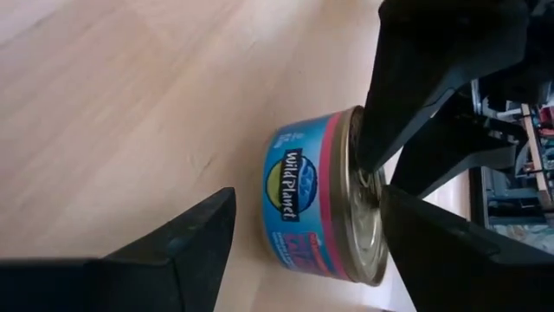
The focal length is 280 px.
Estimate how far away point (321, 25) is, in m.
0.242
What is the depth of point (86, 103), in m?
0.106
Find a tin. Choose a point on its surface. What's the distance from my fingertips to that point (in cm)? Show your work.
Where the fingertips would meet: pixel (302, 203), depth ~ 10.9 cm
Tin: pixel (329, 195), depth ~ 12.2 cm
Forward = object depth - fingertip depth = 12.2 - 10.9 = 1.3 cm
Right of the fingertips ~ 1.3 cm
Down from the fingertips ~ -0.1 cm
Total distance = sqrt(forward**2 + right**2 + down**2) = sqrt(1.3**2 + 1.3**2 + (-0.1)**2) = 1.8 cm
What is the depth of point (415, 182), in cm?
18.2
